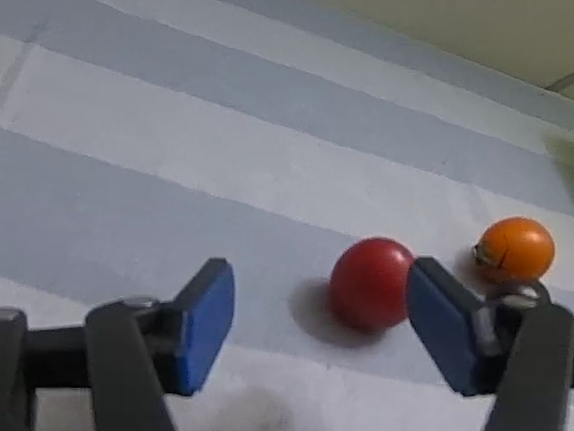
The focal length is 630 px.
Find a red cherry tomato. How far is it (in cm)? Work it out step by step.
Location: (368, 279)
Endpoints: (364, 330), (374, 238)
Span in the image = √((374 - 364)² + (330 - 238)²) = 93 px
Physical span ≈ 3.1 cm
Depth = focal length × physical span / span in the image = 630 × 3.1 / 93 = 21.0 cm
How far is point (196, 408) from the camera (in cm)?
15.8
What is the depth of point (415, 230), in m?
0.266
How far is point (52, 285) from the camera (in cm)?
17.0
